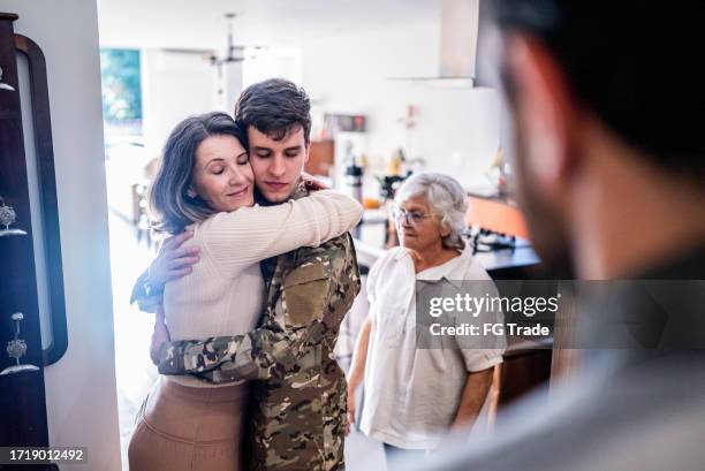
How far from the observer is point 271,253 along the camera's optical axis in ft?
3.53

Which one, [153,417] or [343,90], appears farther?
[343,90]

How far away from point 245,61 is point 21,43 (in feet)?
16.0

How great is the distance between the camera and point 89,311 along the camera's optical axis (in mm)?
1658

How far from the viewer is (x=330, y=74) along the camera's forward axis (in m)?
7.57

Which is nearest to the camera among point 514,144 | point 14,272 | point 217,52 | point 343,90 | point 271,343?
point 514,144

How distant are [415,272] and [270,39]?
6.26 meters

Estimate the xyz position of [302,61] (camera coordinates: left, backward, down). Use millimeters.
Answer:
(697, -8094, -2418)

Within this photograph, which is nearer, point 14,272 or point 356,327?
point 14,272

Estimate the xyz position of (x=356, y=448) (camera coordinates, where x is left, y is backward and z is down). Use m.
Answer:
(-0.02, -2.58, 0.94)

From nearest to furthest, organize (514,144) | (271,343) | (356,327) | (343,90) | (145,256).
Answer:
(514,144) < (271,343) < (356,327) < (145,256) < (343,90)

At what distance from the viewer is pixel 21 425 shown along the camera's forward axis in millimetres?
1477

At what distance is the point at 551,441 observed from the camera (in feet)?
0.92

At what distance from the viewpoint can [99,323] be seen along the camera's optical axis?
5.48 feet

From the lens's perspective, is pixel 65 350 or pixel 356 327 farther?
pixel 356 327

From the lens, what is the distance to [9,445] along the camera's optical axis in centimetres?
149

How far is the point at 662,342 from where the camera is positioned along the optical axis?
0.35 metres

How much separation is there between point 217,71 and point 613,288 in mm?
7295

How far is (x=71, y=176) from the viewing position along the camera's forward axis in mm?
1574

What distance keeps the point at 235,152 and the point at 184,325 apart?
0.35m

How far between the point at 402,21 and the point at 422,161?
54.0 inches

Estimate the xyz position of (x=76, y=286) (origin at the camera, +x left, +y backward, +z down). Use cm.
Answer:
(77, -163, 14)
